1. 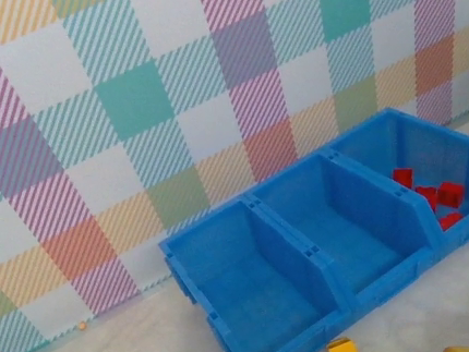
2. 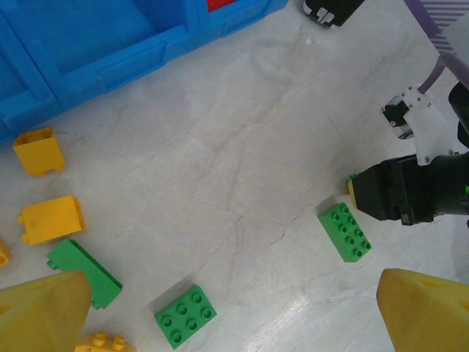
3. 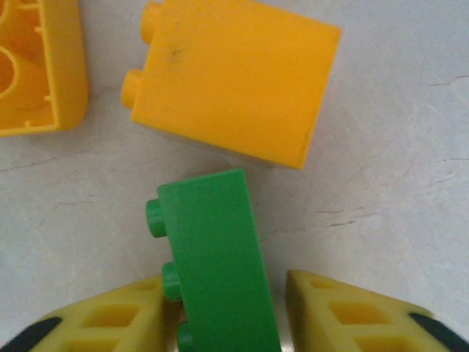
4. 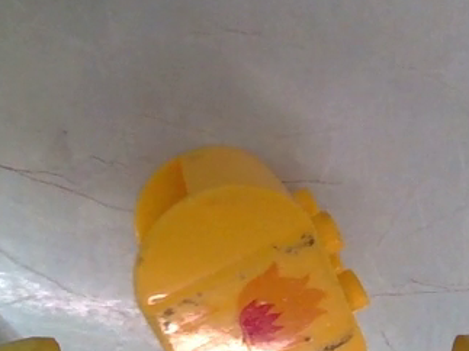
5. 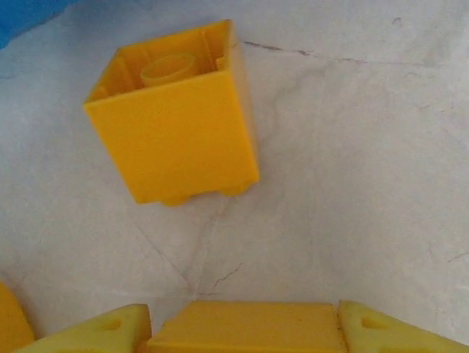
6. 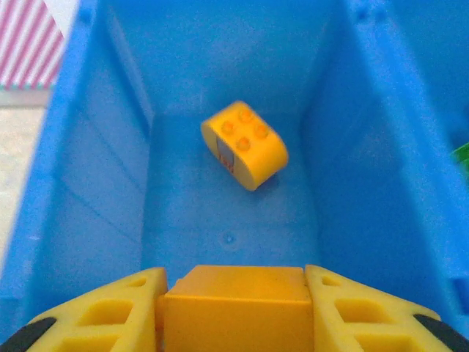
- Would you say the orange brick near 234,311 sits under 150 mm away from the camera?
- yes
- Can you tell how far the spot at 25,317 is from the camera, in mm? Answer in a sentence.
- Along the camera's viewing axis, the spot at 25,317 is 85 mm out.
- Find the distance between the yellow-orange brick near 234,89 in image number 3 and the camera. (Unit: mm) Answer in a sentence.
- Along the camera's viewing axis, the yellow-orange brick near 234,89 in image number 3 is 60 mm out.
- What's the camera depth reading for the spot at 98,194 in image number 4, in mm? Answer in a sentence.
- The spot at 98,194 in image number 4 lies at roughly 137 mm from the camera.
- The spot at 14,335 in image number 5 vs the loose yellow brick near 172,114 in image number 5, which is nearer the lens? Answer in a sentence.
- Checking the spot at 14,335 in image number 5 against the loose yellow brick near 172,114 in image number 5, the one with less depth is the loose yellow brick near 172,114 in image number 5.
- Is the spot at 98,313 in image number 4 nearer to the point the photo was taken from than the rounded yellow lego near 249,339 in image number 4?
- no
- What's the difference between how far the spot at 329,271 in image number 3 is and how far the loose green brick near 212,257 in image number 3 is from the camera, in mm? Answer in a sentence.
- The spot at 329,271 in image number 3 sits deeper in the scene than the loose green brick near 212,257 in image number 3, by 33 mm.
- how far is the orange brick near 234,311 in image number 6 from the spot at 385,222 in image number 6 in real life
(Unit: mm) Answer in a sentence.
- In the real scene, the spot at 385,222 in image number 6 and the orange brick near 234,311 in image number 6 are separated by 83 mm, point to point.
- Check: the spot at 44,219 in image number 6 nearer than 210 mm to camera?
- yes
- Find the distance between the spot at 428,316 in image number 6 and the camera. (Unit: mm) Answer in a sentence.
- The spot at 428,316 in image number 6 sits 62 mm from the camera.
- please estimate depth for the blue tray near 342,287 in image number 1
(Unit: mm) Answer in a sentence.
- The depth of the blue tray near 342,287 in image number 1 is 519 mm.
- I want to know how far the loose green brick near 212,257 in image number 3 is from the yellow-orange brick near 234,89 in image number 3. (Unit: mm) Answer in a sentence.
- The straight-line distance between the loose green brick near 212,257 in image number 3 and the yellow-orange brick near 234,89 in image number 3 is 36 mm.
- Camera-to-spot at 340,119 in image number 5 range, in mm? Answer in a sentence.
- The distance between the lens and the spot at 340,119 in image number 5 is 101 mm.
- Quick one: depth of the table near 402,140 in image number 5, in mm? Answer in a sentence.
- Measured from the camera, the table near 402,140 in image number 5 is 98 mm away.
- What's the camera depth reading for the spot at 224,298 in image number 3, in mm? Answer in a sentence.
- Measured from the camera, the spot at 224,298 in image number 3 is 64 mm away.
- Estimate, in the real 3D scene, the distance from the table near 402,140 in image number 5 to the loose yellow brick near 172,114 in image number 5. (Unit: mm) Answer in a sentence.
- Between the table near 402,140 in image number 5 and the loose yellow brick near 172,114 in image number 5, the distance is 58 mm.
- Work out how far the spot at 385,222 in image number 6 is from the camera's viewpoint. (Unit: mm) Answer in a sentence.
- The range from the camera to the spot at 385,222 in image number 6 is 120 mm.
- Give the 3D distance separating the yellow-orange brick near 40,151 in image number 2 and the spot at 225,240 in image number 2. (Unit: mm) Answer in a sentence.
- The 3D distance between the yellow-orange brick near 40,151 in image number 2 and the spot at 225,240 in image number 2 comes to 193 mm.
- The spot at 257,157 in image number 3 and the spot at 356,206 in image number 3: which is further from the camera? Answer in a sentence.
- From the camera's viewpoint, the farther of the spot at 257,157 in image number 3 and the spot at 356,206 in image number 3 is the spot at 356,206 in image number 3.
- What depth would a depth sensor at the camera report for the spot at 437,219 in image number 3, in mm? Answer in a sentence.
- The depth of the spot at 437,219 in image number 3 is 96 mm.
